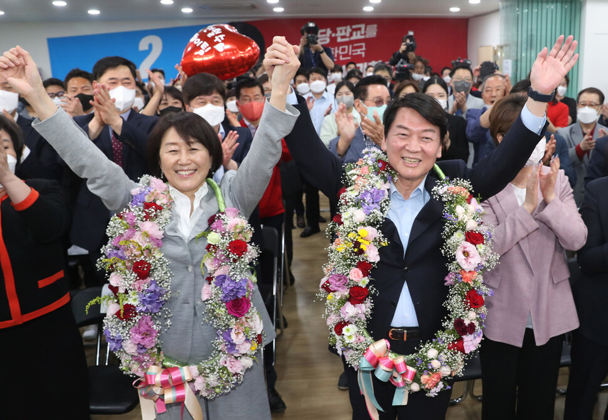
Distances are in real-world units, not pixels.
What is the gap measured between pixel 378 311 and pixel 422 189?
513mm

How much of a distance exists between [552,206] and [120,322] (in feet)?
6.12

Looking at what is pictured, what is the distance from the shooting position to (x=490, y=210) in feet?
7.67

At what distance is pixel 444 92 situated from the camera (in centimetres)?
440

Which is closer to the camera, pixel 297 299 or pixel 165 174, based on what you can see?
pixel 165 174

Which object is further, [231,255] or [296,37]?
[296,37]

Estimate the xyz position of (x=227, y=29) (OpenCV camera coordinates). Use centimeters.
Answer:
(-66, -157, 440)

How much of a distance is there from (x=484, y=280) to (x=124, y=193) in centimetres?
164

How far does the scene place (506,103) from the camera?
2426 mm

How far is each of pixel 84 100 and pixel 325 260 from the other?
3.10 metres

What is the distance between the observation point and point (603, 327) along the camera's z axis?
7.84 feet

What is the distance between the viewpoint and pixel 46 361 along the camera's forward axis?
2174 mm

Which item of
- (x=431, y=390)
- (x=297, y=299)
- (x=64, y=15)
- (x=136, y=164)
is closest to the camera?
(x=431, y=390)

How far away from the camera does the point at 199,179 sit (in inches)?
80.0

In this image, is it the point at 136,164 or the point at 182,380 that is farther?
the point at 136,164

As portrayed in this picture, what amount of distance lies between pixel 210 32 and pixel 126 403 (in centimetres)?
313

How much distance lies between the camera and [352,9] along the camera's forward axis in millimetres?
14273

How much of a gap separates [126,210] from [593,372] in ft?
7.56

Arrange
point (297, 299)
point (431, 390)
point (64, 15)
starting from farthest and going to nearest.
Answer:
point (64, 15) > point (297, 299) > point (431, 390)

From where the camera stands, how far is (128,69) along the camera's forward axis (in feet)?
10.8

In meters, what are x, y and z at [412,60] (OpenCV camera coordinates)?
(1.64, -2.26, 7.62)

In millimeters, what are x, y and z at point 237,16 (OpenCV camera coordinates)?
(-1966, -5685, 14844)

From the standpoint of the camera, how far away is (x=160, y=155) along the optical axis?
2.04 m
